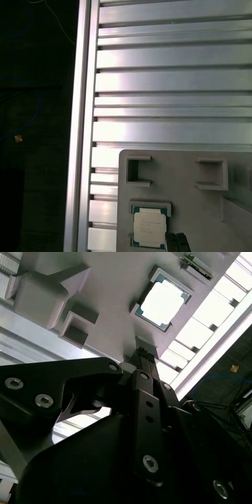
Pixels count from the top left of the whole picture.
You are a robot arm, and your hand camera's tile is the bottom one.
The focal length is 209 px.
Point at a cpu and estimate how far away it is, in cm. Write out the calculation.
Pixel: (163, 303)
Edge pixels: (147, 293), (176, 312)
Size in the image = √((176 − 147)² + (312 − 293)²) = 35 px
Actual size ≈ 4.4 cm
Depth = focal length × actual size / size in the image = 209 × 4.4 / 35 = 26.3 cm
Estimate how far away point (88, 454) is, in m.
0.067
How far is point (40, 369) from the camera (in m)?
0.091
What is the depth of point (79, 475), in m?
0.060
